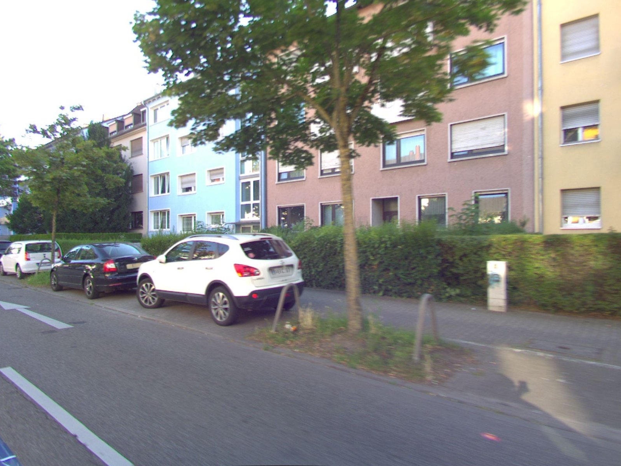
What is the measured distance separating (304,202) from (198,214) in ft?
29.9

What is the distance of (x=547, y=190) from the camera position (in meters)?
13.9

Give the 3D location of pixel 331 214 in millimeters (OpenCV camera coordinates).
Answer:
(1048, -886, 19720)

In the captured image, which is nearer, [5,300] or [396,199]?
[5,300]

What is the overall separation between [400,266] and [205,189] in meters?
19.3

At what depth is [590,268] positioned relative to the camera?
753 centimetres

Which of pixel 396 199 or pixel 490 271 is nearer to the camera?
pixel 490 271

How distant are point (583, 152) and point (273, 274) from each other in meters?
12.1

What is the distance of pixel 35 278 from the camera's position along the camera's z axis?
1369cm

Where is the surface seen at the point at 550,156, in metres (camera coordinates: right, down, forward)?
(8.18, -2.56, 13.87)

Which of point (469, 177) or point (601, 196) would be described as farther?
point (469, 177)

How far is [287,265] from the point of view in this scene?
698 cm

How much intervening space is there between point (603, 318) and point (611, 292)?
1.49ft

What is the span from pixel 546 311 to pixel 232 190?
62.8ft

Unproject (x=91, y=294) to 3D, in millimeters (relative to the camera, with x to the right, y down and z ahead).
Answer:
(-5643, 1544, 9603)

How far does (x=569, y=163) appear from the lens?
13.6 meters

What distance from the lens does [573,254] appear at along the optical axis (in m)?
7.29

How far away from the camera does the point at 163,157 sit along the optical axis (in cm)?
2943

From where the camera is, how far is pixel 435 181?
53.8ft

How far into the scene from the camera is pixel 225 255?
6813 millimetres

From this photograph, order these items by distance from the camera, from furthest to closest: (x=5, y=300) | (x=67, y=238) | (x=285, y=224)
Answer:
(x=67, y=238) > (x=285, y=224) > (x=5, y=300)

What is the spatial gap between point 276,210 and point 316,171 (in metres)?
3.32

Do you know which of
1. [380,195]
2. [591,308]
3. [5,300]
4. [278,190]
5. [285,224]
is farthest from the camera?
[285,224]
